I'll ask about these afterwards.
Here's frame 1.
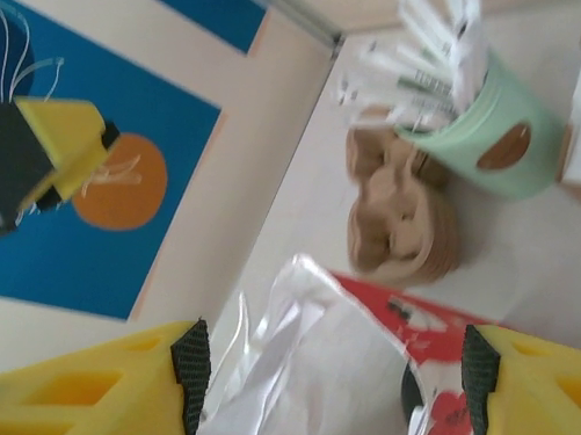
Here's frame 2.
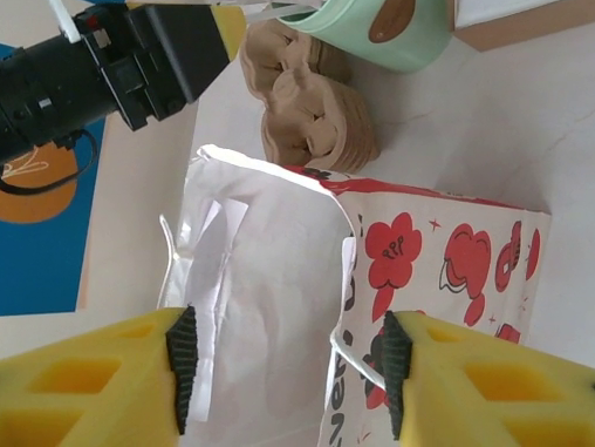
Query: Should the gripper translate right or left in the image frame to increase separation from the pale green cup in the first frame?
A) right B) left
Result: B)
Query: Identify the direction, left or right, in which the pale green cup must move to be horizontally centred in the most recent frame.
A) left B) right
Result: A)
